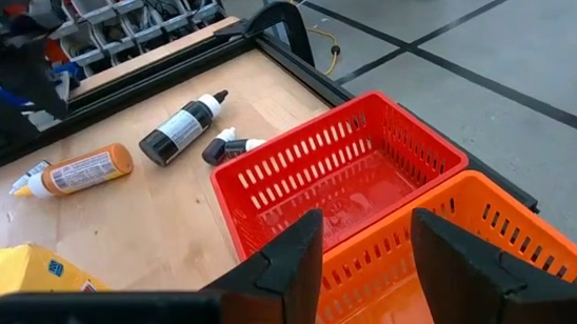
In this photo, is the orange bin at pixel <511, 224> on the right or the left side of the gripper?
=> right
To get the orange bin at pixel <511, 224> over to the red bin at pixel <342, 167>, would it have to move closer to the camera or farther from the camera?
=> farther
The orange bin at pixel <511, 224>: which way does the red bin at pixel <342, 167> have to move to get there, right or left?
=> right
